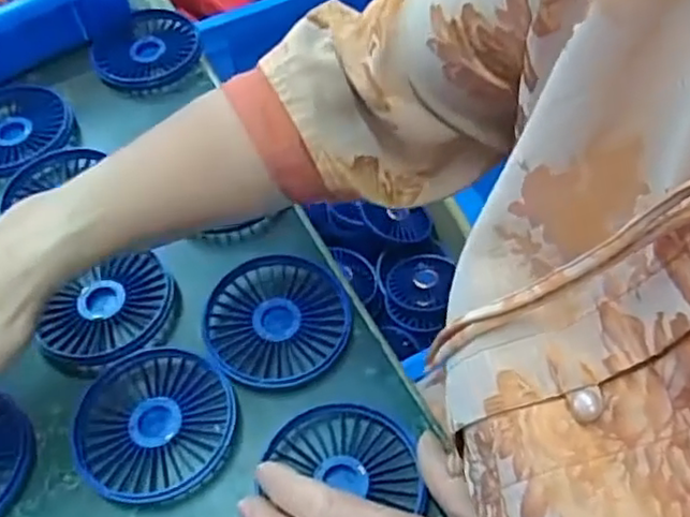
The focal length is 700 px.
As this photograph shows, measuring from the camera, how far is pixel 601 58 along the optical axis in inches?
8.67

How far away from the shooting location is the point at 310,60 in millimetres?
355

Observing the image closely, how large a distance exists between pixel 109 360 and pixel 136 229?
0.391 ft

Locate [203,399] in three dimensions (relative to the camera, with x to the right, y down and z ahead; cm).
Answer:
(-8.1, 8.1, 40.3)

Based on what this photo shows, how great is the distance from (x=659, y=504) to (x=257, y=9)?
760 millimetres

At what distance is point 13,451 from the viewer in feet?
1.30

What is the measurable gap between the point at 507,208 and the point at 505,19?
0.266 feet

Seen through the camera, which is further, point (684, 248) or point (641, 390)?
point (641, 390)

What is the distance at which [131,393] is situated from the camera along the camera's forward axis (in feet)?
1.35

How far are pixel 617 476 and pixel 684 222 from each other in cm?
9.2

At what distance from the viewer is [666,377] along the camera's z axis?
0.23 metres

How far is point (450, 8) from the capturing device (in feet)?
0.99

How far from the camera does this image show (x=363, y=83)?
351 millimetres

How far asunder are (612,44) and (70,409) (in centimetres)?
34.7

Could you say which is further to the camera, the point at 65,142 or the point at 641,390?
the point at 65,142

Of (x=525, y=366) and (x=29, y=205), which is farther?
(x=29, y=205)

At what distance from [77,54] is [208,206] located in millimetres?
326

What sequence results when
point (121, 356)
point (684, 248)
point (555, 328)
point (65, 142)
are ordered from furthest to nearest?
1. point (65, 142)
2. point (121, 356)
3. point (555, 328)
4. point (684, 248)

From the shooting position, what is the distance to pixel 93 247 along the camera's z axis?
1.056ft

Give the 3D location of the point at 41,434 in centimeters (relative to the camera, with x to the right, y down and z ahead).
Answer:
(-17.2, 10.0, 40.4)

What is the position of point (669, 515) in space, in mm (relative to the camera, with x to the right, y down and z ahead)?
(106, 84, 224)

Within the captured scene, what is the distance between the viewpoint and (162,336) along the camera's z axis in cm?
43.4

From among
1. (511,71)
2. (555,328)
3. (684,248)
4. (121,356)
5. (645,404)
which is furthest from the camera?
(121,356)
